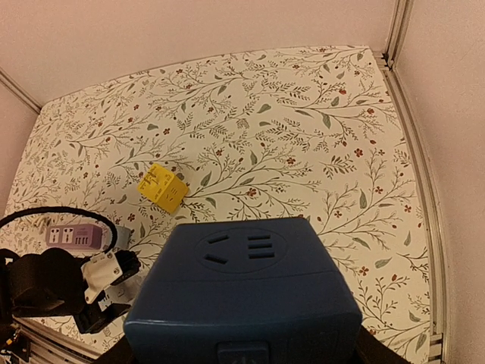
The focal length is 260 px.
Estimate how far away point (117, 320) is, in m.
0.399
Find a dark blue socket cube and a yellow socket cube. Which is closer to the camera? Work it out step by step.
Dark blue socket cube: at (242, 281), depth ≈ 6.6 cm
Yellow socket cube: at (163, 187), depth ≈ 41.9 cm
Compare the depths: 6.6 < 41.9
Closer to the camera: dark blue socket cube
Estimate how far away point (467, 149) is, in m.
0.312
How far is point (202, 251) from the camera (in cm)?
8.3
